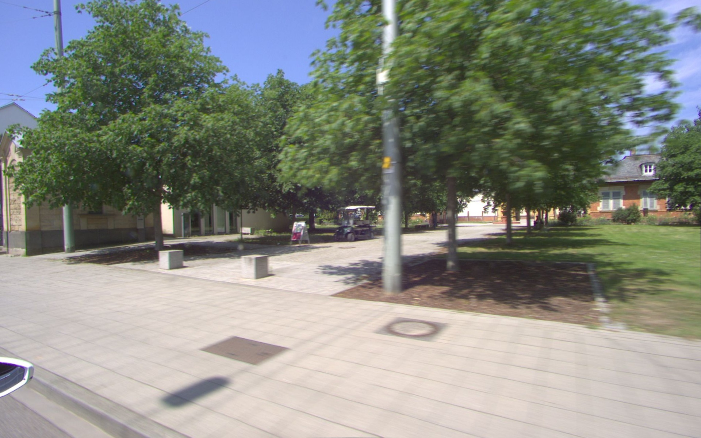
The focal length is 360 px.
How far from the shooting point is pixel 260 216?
28060mm

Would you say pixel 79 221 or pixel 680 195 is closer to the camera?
pixel 79 221

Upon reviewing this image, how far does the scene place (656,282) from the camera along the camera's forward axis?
249 inches

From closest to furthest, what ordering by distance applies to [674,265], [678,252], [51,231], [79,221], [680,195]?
[674,265] → [678,252] → [51,231] → [79,221] → [680,195]

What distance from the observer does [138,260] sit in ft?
40.2

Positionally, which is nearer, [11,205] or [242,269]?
[242,269]

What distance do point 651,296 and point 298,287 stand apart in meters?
5.89

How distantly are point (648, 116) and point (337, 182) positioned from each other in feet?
17.5

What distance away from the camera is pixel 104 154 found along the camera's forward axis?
12227 millimetres

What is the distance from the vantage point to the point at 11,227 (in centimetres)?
1675

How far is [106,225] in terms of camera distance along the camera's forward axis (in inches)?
711

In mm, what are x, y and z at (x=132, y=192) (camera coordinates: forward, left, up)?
(11752, 7162, 1039)

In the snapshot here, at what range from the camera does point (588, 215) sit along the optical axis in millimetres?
42228

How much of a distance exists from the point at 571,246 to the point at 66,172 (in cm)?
1806

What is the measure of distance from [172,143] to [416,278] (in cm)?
981

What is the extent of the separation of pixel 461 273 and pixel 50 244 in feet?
58.9

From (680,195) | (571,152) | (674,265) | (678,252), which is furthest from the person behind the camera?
(680,195)

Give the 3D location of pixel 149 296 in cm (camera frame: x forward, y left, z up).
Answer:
(665, 373, -126)

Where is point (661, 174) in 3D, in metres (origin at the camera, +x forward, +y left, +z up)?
(31.68, -27.42, 4.34)

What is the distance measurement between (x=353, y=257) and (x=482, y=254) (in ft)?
14.5

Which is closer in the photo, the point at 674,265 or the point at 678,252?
the point at 674,265

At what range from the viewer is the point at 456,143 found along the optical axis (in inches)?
201

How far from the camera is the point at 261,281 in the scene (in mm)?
7909
